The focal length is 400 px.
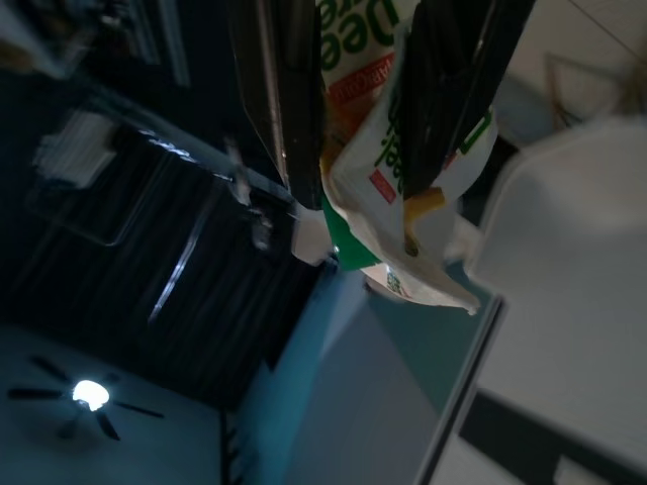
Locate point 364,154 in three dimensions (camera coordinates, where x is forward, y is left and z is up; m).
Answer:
(0.081, -0.008, 0.019)

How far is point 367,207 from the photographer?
0.08m

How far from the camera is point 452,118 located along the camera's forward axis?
0.243 feet

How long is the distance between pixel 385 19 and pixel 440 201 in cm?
4.8

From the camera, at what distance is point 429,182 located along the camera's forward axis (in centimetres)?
8.8

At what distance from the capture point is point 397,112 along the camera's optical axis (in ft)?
0.28

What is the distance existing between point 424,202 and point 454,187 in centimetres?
1.5

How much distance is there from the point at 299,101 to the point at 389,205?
3.0 cm

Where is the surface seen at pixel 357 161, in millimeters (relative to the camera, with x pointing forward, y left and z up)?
(80, -7, 17)

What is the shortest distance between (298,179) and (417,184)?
26 mm

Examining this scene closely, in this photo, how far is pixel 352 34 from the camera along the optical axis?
0.10 m

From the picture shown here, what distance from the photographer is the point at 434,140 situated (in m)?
0.08

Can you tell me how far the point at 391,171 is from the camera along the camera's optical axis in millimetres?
87

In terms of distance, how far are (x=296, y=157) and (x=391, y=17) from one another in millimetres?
52

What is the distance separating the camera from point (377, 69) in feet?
0.32

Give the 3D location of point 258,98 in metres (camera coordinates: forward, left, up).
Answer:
(0.069, 0.011, 0.026)

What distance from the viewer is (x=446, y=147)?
80 millimetres

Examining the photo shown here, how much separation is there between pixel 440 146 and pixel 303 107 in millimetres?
29
